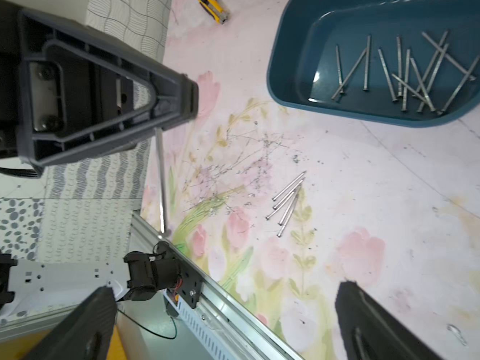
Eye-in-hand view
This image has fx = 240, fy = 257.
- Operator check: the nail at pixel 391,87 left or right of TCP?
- right
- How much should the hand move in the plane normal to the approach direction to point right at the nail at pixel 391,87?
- 8 in to the right / 1 in up
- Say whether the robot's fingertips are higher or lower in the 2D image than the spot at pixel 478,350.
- higher
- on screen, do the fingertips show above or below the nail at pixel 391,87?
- below
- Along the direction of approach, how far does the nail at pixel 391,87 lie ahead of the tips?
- approx. 10 in
